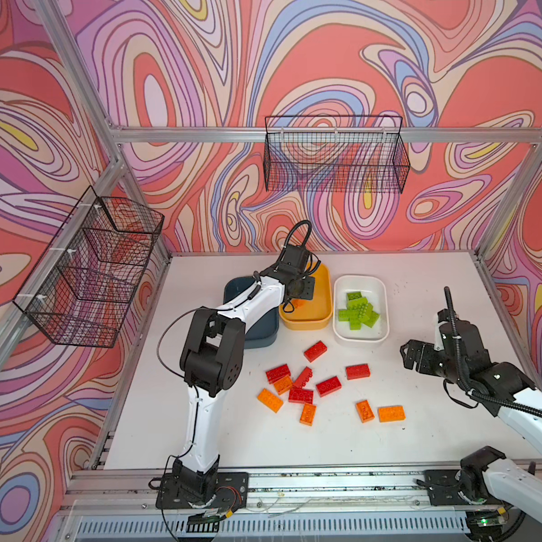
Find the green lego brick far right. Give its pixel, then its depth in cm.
(371, 317), 101.8 cm
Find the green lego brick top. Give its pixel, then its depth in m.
(361, 304), 1.063 m
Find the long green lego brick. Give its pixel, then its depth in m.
(343, 315), 1.047 m
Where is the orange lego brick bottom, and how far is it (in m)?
(308, 413), 0.859 m
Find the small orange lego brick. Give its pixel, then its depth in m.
(281, 385), 0.899 m
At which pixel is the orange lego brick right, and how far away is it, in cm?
(385, 414), 84.7 cm
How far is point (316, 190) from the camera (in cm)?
111.1
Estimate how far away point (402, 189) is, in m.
0.875
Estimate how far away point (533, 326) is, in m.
1.010
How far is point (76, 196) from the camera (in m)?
0.792
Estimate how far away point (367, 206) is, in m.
1.153
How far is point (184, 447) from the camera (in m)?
0.635
